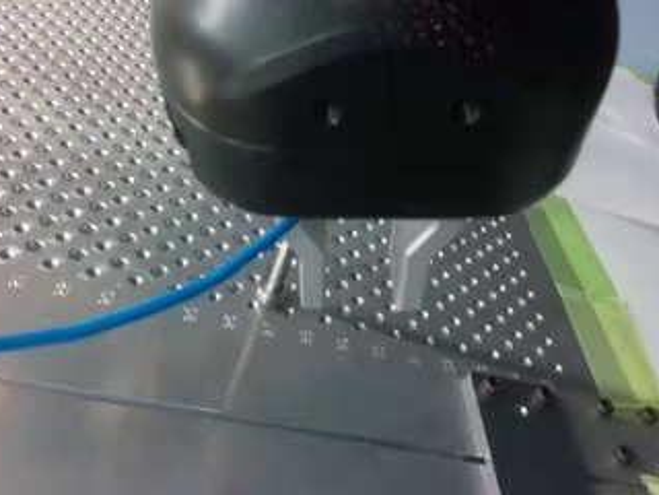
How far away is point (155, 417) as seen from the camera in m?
0.257

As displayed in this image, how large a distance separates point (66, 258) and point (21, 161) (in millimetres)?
80

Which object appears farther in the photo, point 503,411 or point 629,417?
point 629,417

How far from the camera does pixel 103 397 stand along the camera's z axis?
0.257 m

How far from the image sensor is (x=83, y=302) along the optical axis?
0.290m

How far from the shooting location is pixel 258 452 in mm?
260

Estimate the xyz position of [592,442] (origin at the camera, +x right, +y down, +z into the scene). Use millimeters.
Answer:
(136, 101, 327)

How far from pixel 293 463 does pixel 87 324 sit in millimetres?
111

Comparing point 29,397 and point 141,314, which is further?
point 141,314

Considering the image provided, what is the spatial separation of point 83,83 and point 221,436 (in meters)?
0.282

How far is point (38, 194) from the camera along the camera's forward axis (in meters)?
0.333

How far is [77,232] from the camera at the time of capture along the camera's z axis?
323 millimetres

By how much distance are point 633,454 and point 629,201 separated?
1.013 ft

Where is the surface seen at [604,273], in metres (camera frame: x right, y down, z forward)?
(0.199, 0.019, 0.459)

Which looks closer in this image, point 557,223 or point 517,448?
point 517,448

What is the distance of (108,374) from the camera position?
26.6cm

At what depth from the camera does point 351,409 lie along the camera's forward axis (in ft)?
0.961
